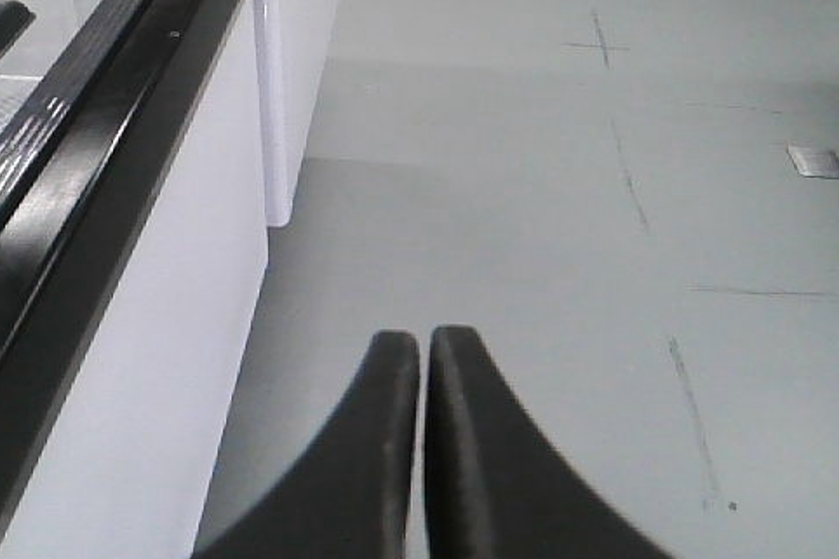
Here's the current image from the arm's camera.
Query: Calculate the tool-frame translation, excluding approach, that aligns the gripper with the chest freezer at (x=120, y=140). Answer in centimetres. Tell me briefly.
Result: Move 17.6 centimetres to the left and 9.9 centimetres down.
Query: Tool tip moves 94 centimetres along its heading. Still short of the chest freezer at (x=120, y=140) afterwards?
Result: No
